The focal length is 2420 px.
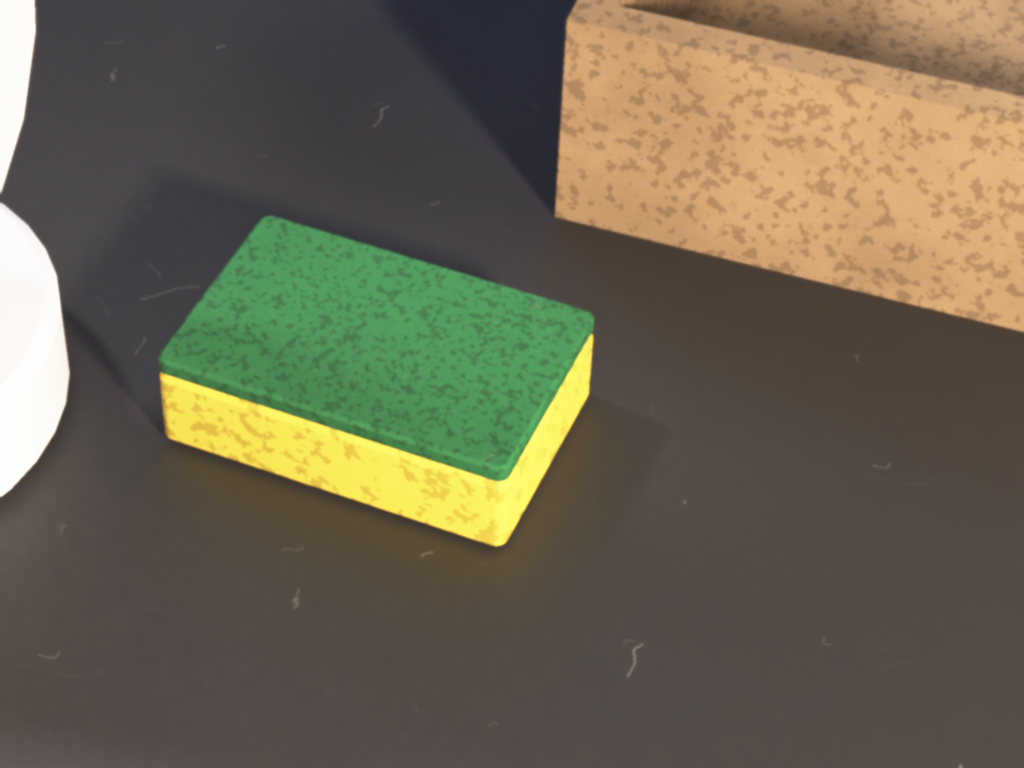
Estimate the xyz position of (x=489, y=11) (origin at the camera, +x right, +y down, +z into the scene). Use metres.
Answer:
(-0.008, -0.127, 0.825)

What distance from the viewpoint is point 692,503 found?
666 mm

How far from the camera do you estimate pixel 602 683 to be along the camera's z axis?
0.620m

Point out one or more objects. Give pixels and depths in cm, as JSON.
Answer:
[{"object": "sponge", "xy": [378, 378], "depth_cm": 65.1}]

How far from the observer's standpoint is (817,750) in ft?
1.992

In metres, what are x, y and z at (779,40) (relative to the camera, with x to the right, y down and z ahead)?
(0.090, -0.116, 0.814)

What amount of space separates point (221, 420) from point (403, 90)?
176 mm

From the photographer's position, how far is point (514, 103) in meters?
0.790

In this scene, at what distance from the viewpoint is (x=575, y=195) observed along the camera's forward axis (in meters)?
0.741

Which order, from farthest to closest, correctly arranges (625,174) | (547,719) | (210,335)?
(625,174)
(210,335)
(547,719)

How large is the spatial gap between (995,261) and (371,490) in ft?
0.648

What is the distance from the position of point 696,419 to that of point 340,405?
10.9 centimetres

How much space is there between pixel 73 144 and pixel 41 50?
5.2cm

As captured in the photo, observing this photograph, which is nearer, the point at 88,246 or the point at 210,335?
the point at 210,335

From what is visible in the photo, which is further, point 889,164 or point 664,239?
point 664,239

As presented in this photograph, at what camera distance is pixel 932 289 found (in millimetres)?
720

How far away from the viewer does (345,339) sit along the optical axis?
66.1 centimetres

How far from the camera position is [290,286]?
0.676 metres
